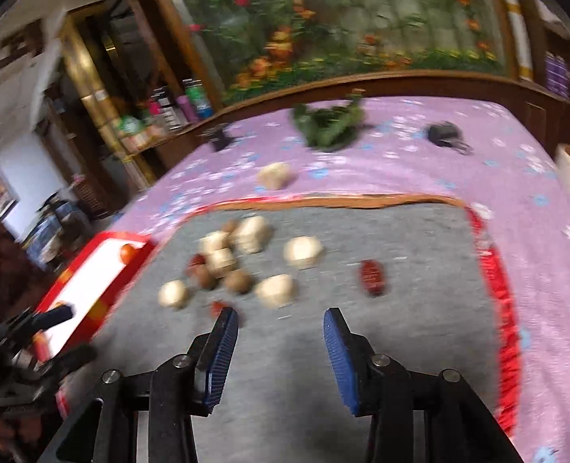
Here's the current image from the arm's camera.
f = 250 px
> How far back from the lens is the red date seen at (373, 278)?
17 cm
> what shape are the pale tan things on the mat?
they're roundish, like small lumpy balls.
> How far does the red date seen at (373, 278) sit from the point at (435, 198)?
11 cm
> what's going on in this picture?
a gripper with two dark fingers is held over a table where small tan and reddish-brown items are scattered on a grey mat.
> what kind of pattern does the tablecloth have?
small flowers on light purple
